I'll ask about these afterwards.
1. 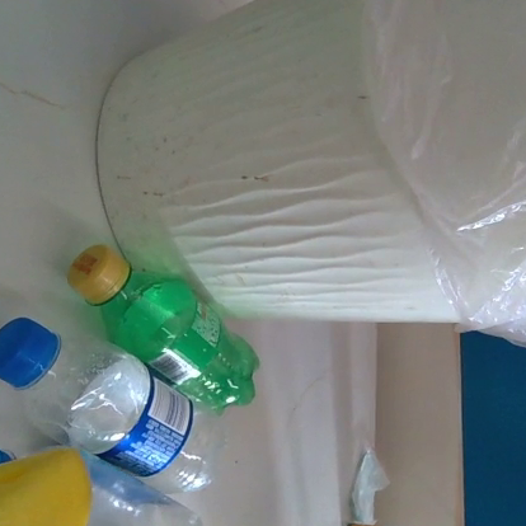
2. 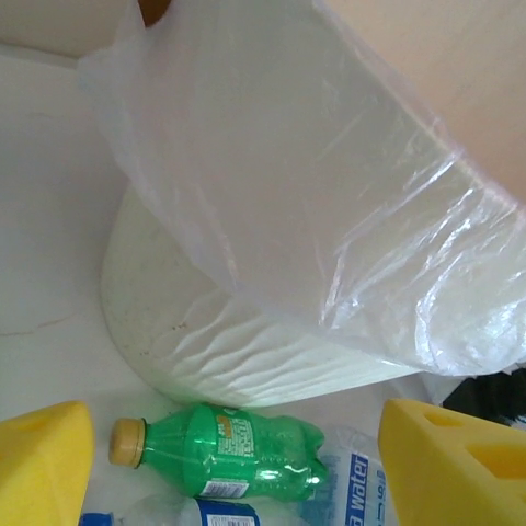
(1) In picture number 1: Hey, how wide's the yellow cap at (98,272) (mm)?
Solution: About 29mm.
